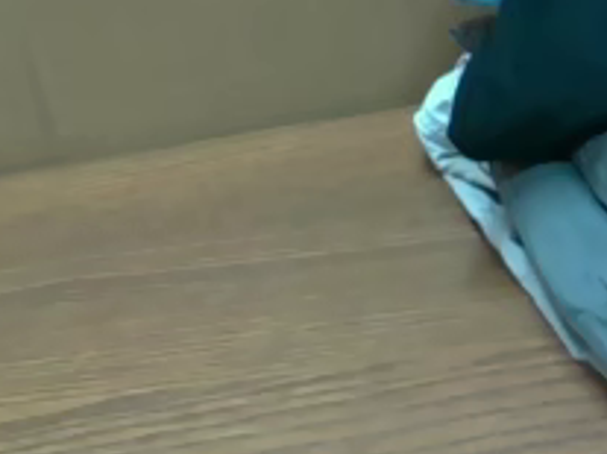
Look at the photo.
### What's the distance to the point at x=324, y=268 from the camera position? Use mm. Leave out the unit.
483

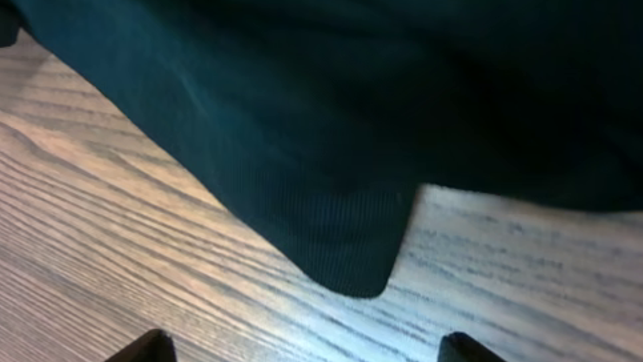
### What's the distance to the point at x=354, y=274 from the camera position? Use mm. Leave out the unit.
150

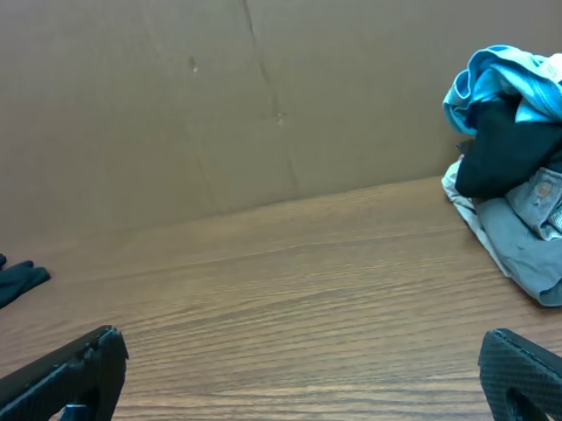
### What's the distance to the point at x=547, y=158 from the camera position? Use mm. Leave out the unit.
330

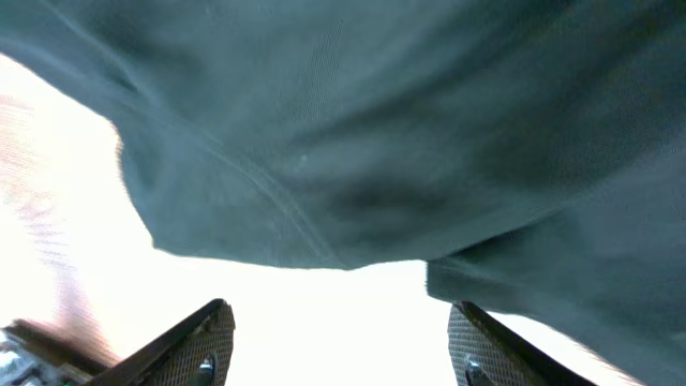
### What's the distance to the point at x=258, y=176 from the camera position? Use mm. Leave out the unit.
216

